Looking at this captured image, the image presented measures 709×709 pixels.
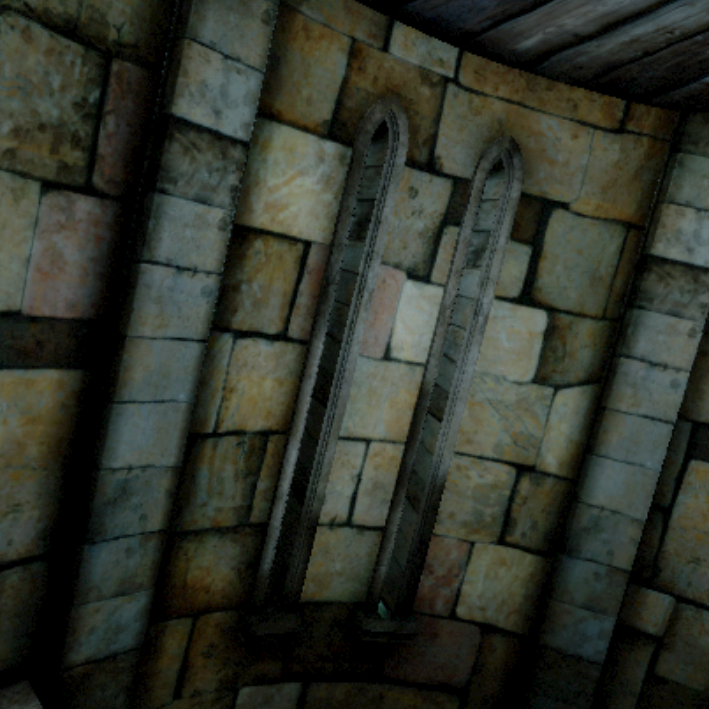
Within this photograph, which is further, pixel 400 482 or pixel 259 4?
pixel 400 482

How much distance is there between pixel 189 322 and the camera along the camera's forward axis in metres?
2.98

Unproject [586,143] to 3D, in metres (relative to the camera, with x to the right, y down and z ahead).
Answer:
(1.61, -1.49, 3.96)

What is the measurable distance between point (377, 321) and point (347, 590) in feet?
6.56

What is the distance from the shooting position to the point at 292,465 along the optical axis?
382cm

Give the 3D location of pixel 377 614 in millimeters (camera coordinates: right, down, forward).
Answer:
(147, 1886, 4364)

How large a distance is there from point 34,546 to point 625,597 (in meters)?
4.06

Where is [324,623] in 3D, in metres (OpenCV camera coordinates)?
(-0.24, 1.93, 4.29)

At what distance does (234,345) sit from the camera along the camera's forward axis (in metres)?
3.36

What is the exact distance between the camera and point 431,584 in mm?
4475

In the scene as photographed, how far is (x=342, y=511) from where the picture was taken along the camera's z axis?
411cm

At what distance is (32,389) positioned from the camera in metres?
2.61

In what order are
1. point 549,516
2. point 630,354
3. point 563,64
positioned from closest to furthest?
point 563,64, point 630,354, point 549,516

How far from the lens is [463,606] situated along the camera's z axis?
14.9 feet

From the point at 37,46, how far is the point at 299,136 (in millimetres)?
1466

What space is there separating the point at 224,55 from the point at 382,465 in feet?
9.34

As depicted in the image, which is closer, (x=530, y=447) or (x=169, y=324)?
(x=169, y=324)

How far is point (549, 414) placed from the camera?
433 centimetres

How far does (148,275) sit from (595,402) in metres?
3.28

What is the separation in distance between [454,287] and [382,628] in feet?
8.26

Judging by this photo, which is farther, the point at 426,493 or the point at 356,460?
the point at 426,493

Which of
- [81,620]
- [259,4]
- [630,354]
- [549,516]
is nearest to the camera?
[259,4]

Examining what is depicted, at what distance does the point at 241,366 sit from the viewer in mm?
3439
